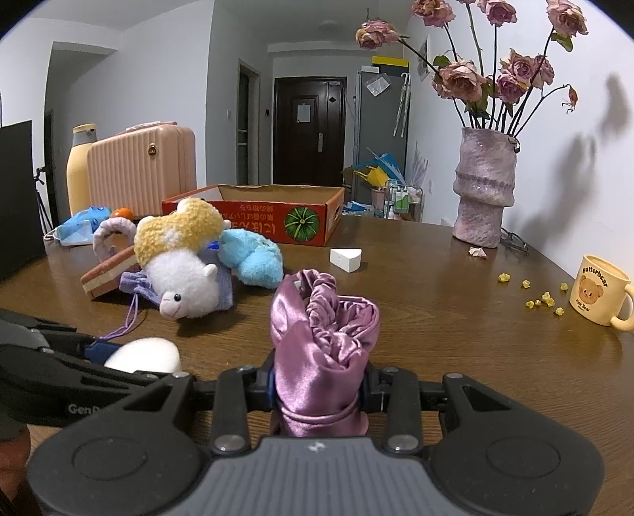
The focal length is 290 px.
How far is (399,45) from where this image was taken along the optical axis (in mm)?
2607

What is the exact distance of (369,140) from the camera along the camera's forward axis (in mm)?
2733

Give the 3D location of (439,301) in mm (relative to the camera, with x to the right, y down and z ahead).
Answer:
(143, 18, 328)

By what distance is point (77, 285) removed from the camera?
0.332m

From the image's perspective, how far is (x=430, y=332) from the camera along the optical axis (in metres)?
0.273

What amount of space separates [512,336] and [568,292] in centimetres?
23.5

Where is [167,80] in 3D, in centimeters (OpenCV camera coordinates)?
(-155.1, -211.8, 219.4)

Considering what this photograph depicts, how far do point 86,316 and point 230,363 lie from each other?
0.205 meters

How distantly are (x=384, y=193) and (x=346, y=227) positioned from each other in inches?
76.18

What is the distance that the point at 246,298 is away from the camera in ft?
1.051

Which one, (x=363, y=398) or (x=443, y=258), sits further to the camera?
(x=443, y=258)

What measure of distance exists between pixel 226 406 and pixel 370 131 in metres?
3.124

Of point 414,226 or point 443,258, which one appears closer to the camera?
point 443,258

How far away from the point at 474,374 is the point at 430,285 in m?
0.169

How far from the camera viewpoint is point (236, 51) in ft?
8.434

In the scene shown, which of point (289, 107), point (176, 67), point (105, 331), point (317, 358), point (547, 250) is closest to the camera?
point (317, 358)

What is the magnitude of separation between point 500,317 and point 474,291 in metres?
0.064

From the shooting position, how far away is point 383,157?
2443 millimetres

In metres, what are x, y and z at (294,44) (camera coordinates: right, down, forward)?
(-0.359, -3.732, 3.406)

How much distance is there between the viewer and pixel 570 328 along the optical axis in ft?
0.885

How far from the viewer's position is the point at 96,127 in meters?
2.434

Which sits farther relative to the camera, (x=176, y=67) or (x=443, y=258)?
(x=176, y=67)

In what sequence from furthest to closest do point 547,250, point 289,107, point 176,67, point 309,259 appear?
point 289,107
point 176,67
point 547,250
point 309,259
